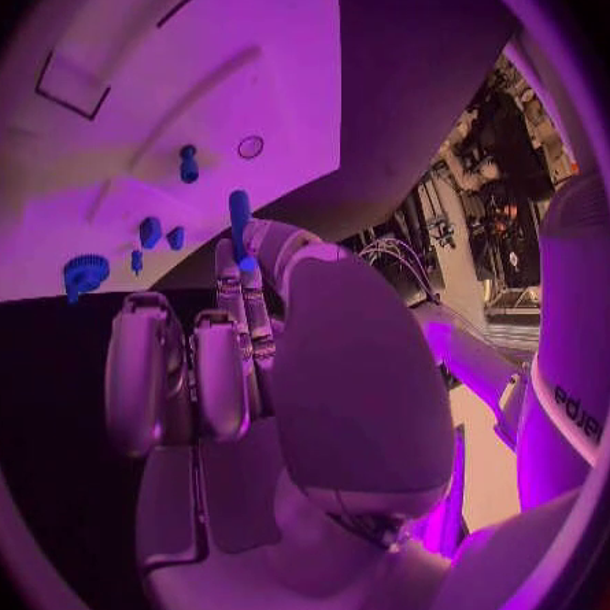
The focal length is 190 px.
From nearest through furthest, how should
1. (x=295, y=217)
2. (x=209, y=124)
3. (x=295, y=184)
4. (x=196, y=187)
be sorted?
1. (x=209, y=124)
2. (x=196, y=187)
3. (x=295, y=184)
4. (x=295, y=217)

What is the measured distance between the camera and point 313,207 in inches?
12.19

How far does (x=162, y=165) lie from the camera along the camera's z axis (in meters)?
0.10

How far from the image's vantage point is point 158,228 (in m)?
0.14

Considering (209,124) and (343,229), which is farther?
(343,229)

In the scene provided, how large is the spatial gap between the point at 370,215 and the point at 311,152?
35.4cm

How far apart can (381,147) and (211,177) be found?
21.1 centimetres

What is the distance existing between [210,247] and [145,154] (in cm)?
19.6

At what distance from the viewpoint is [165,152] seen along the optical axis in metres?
0.09

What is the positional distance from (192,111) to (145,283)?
279 mm

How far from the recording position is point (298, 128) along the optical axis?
0.14 m

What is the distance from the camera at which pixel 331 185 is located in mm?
261

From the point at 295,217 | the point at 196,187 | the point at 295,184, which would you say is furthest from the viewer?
the point at 295,217

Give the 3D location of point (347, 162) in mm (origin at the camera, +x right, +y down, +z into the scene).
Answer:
(58, -151, 216)

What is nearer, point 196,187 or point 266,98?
point 266,98

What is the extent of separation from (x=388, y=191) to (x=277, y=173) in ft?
0.92

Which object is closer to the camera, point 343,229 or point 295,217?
point 295,217

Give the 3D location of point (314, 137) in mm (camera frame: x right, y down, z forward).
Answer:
(11, -131, 154)

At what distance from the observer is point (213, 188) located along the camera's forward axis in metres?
0.15

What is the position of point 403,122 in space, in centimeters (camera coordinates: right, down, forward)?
(12.0, -17.3, 16.4)

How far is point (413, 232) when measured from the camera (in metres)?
0.51

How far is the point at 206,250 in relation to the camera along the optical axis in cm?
27.5

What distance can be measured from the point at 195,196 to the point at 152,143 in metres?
0.07
